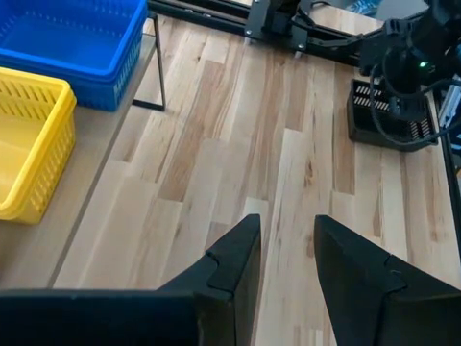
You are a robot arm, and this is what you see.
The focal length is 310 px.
Suppose a fan blew on the blue basket seen at column 68, row 39 from the side that faces away from the centre of the picture. Which way would it get pushed, right or left?
Answer: Right.
Within the frame, could more equal-width items be lined up side by side to the left of the yellow basket seen at column 15, row 105 than to its right?
Answer: No.
Sliding the blue basket seen at column 68, row 39 straight sideways out of the frame, which way is the shorter trip, right or left?
Answer: Left.
